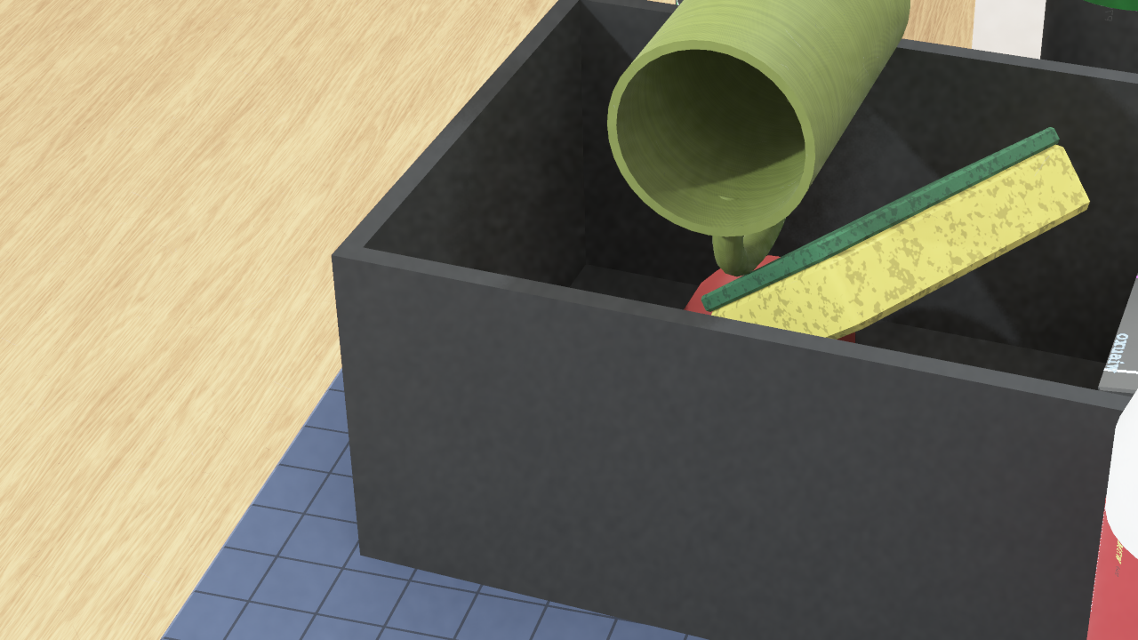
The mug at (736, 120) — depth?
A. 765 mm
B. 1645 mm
A. 765 mm

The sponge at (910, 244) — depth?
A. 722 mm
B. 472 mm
A. 722 mm

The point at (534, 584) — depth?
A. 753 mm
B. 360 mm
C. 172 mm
A. 753 mm

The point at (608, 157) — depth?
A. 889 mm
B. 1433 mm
A. 889 mm

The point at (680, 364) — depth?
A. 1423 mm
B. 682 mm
B. 682 mm

